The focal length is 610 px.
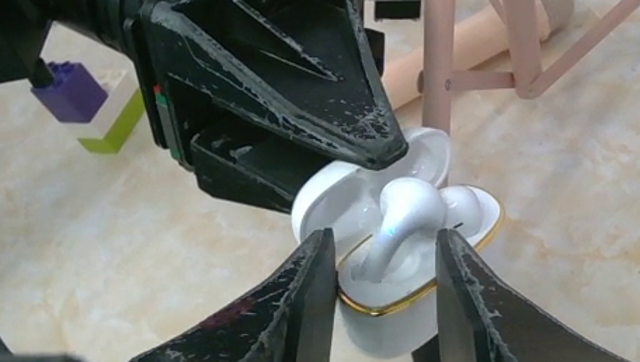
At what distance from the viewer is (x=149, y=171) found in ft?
1.707

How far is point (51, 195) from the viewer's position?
1.795 ft

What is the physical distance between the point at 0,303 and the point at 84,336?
0.093 meters

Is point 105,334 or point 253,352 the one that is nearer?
point 253,352

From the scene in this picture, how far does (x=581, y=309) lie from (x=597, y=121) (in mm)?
139

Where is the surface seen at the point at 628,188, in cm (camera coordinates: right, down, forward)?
(18.9, 0.5, 35.1)

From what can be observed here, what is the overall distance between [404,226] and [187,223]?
343mm

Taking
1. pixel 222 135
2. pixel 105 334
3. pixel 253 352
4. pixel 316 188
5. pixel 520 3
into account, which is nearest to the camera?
pixel 253 352

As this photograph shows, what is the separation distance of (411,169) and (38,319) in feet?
1.274

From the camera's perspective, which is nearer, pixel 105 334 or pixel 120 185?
pixel 105 334

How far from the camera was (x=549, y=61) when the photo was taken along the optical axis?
1.435 feet

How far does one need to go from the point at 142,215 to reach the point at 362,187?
0.368 metres

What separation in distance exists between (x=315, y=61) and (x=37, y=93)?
15.50 inches

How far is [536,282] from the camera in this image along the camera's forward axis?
0.338 m

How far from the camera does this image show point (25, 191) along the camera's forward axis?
22.17 inches

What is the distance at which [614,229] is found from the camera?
33.9 centimetres

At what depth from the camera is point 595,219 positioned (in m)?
0.347

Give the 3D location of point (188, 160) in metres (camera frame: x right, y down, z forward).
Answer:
(-0.044, -0.007, 0.213)

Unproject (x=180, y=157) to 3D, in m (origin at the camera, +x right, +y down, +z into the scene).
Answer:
(-0.047, -0.008, 0.214)

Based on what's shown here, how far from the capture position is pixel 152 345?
1.353ft

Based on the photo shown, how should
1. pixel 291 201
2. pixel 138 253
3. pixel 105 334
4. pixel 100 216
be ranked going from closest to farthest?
1. pixel 291 201
2. pixel 105 334
3. pixel 138 253
4. pixel 100 216

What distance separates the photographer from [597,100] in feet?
1.309

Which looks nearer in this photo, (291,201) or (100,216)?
(291,201)
